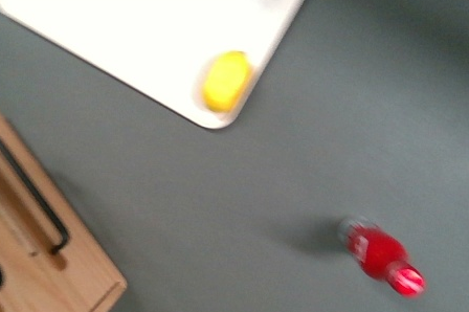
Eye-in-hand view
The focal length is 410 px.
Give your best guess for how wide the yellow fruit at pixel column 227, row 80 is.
5 centimetres
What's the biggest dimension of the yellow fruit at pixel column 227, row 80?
8 centimetres
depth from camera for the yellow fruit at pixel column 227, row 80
51 centimetres
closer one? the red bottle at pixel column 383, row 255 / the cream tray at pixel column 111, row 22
the red bottle
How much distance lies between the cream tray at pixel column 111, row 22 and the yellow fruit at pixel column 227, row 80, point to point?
19 centimetres
